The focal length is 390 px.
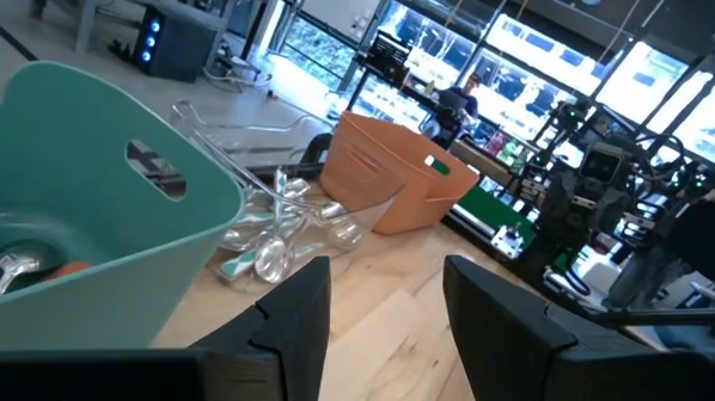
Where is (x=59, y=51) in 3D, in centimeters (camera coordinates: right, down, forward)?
(-204.3, -101.9, 261.4)

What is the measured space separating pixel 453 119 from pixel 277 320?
457.1cm

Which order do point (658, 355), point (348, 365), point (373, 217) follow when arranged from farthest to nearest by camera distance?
1. point (373, 217)
2. point (348, 365)
3. point (658, 355)

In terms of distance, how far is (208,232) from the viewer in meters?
0.181

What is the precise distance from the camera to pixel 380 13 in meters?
4.733

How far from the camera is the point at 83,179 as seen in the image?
274mm

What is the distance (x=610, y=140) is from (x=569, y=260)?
0.230 m

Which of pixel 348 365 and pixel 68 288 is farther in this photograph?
pixel 348 365

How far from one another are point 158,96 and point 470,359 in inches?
125.41

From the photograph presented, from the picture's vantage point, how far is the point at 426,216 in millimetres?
630

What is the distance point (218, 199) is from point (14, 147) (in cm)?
14.7

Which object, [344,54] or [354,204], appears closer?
[354,204]

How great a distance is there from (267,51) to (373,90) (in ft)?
4.986

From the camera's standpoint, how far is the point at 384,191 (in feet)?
1.748

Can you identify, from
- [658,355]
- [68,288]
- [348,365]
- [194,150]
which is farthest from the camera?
[348,365]

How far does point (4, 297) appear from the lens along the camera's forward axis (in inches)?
4.40

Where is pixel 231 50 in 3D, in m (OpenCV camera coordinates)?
(-1.463, -1.737, 4.478)

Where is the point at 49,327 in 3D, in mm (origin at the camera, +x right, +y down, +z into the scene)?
(-110, 46, 135)

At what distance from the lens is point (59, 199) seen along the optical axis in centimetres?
27.8

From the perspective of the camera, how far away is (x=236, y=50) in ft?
15.041

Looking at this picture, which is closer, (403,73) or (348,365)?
(348,365)

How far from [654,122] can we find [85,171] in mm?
5307

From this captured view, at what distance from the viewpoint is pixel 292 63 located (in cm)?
509.0
